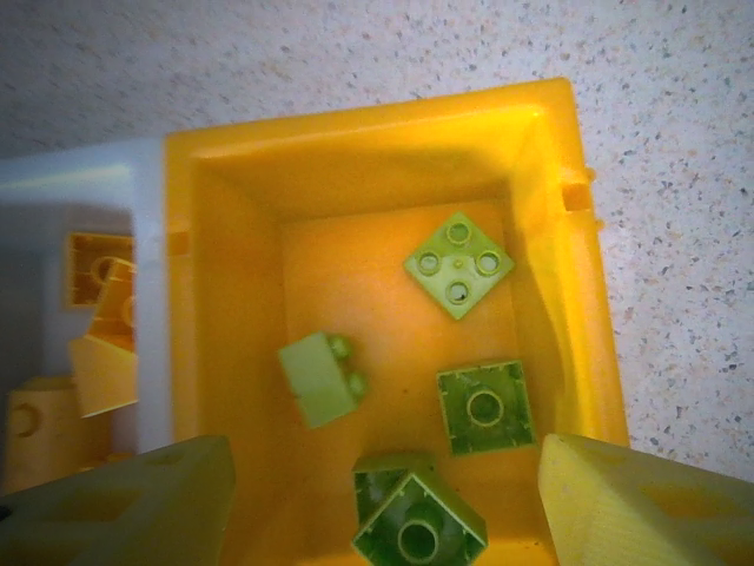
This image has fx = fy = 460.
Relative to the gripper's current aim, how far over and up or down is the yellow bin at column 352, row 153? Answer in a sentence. The alignment correction needed for the yellow bin at column 352, row 153 in the gripper's frame is 1.0cm to the left and 4.7cm up.
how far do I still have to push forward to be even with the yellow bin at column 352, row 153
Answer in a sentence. In the pointing direction, the distance still to close between the jaws and the yellow bin at column 352, row 153 is 7.6cm.
